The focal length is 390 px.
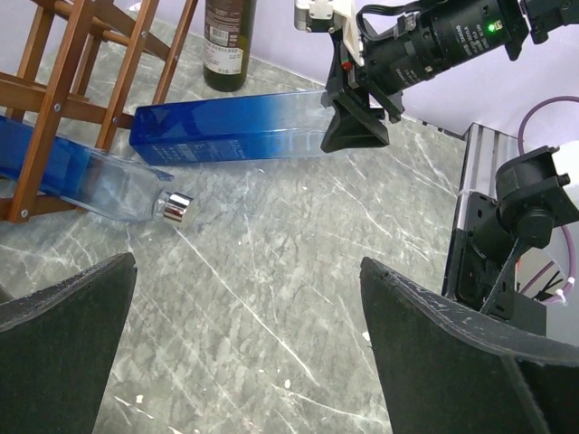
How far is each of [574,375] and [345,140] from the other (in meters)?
0.40

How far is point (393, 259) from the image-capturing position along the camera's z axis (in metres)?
0.51

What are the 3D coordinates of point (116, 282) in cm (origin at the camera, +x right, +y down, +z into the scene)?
(-5.8, 2.2, 12.7)

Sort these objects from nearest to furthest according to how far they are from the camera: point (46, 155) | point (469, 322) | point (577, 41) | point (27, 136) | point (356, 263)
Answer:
1. point (469, 322)
2. point (46, 155)
3. point (27, 136)
4. point (356, 263)
5. point (577, 41)

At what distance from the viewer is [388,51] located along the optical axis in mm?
357

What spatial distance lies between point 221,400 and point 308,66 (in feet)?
2.06

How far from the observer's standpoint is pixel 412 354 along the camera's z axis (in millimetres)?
100

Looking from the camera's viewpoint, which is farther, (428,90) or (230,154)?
(428,90)

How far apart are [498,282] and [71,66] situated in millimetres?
523

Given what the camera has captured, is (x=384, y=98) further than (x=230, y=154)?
No

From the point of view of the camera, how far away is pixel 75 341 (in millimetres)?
99

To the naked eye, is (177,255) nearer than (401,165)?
Yes

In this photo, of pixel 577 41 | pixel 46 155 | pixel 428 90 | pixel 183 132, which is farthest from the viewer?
pixel 428 90

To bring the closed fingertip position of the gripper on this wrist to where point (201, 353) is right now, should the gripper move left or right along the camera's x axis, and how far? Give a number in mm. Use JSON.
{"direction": "left", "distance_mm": 73}

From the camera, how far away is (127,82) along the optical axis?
44.2 cm

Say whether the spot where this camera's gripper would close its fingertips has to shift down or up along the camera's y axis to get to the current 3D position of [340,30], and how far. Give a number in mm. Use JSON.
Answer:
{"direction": "up", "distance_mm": 184}

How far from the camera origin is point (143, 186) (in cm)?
38.0

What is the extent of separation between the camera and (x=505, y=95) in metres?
0.69

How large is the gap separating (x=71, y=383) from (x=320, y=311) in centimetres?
36.7

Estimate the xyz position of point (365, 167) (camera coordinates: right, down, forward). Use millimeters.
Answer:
(115, -76, 609)

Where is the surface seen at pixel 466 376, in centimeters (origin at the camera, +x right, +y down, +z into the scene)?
(3.3, 3.0, 7.4)

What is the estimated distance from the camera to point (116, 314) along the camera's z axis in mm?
128

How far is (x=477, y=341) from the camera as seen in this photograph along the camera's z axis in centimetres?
7.5

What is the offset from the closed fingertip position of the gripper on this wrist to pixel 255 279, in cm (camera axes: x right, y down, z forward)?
(-2.3, 5.5, 30.5)

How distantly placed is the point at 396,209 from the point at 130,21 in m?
0.42

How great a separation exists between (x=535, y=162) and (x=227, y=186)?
36.7 centimetres

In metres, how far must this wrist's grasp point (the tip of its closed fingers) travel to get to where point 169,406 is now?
0.28
